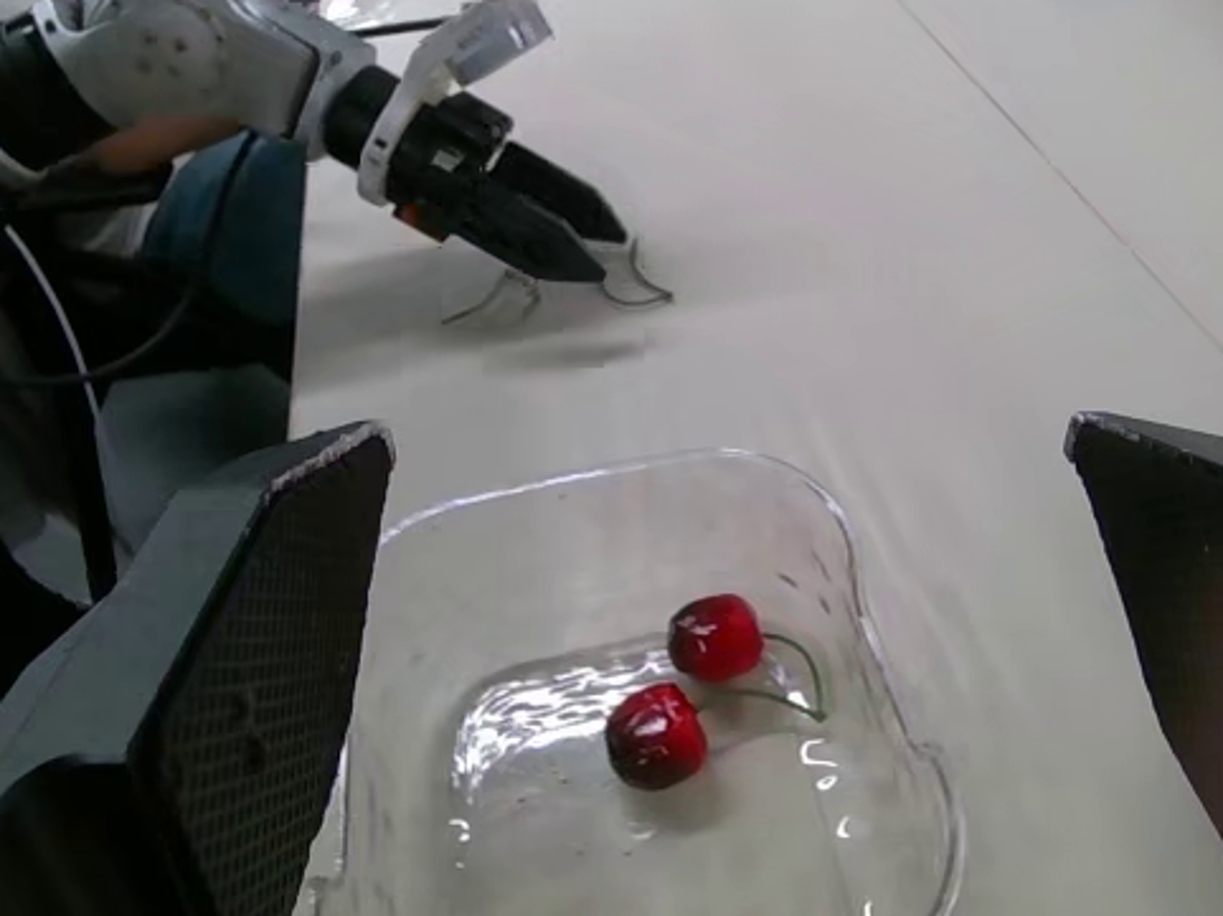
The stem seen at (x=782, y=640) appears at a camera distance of 33cm.
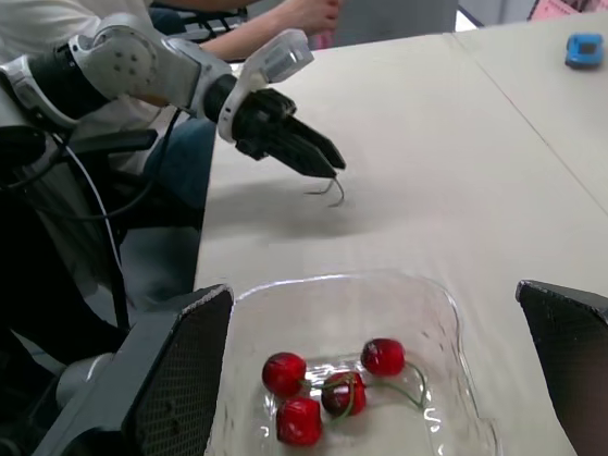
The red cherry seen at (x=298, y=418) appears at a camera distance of 27cm.
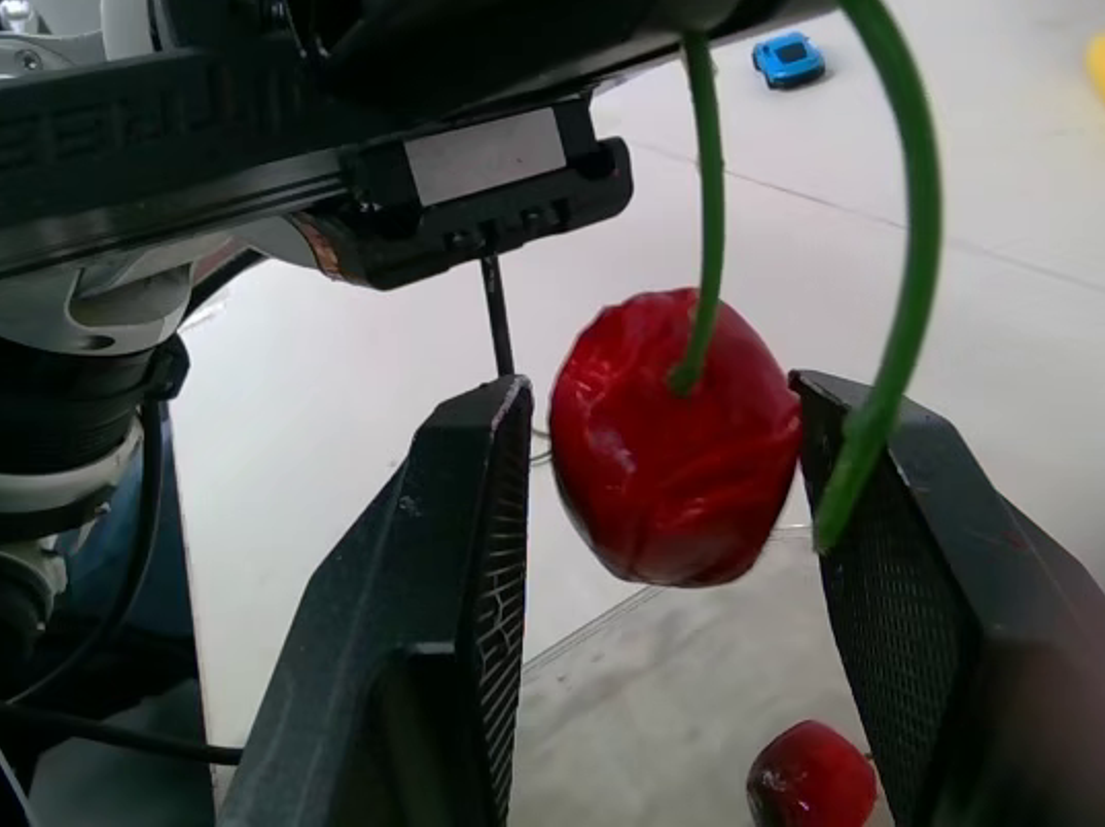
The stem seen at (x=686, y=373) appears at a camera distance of 8cm.
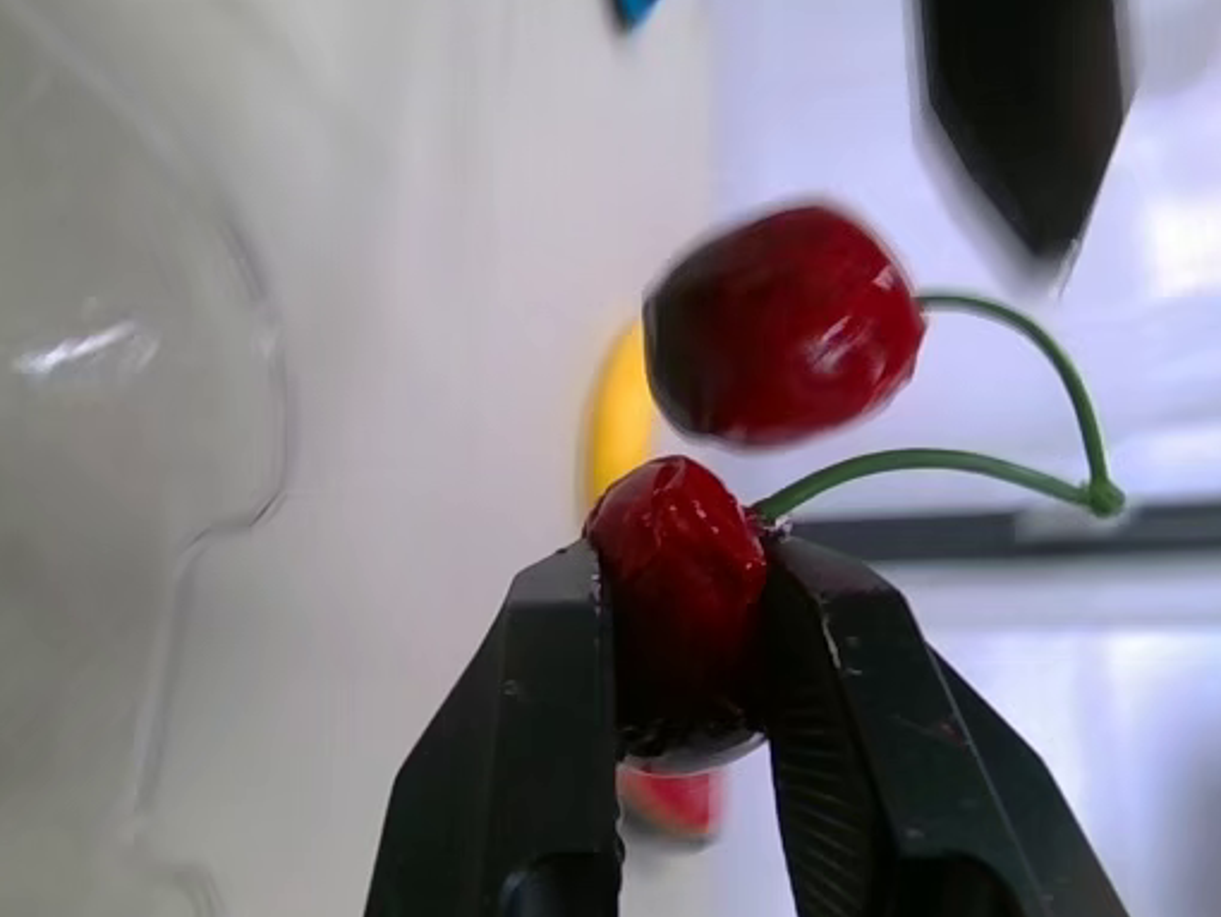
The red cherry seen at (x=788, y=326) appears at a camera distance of 10cm.
